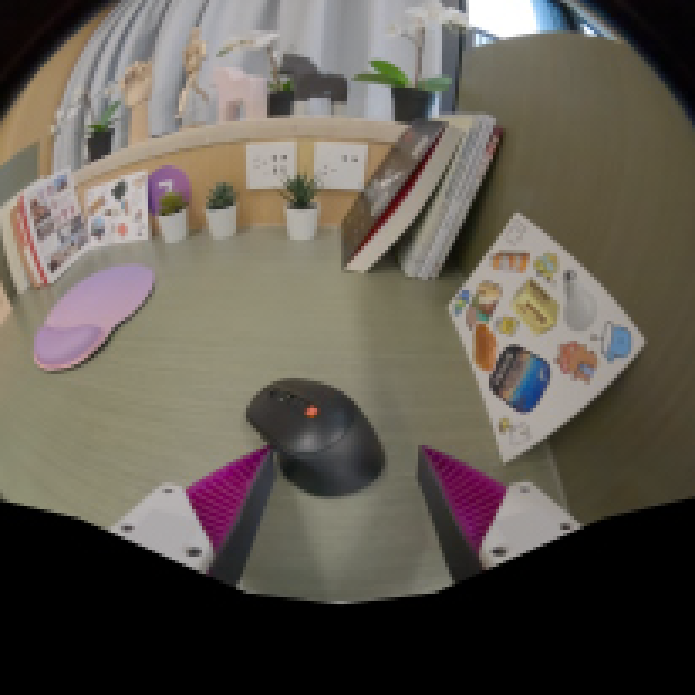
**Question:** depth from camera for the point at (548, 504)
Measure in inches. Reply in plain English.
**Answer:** The estimated depth of the point at (548, 504) from the camera is 3.0 in.

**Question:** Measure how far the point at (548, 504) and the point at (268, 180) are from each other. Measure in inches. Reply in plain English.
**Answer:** The segment joining the point at (548, 504) and the point at (268, 180) has a length of 21.7 in.

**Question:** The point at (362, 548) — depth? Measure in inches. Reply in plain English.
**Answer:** The point at (362, 548) sits 6.2 in from the camera.

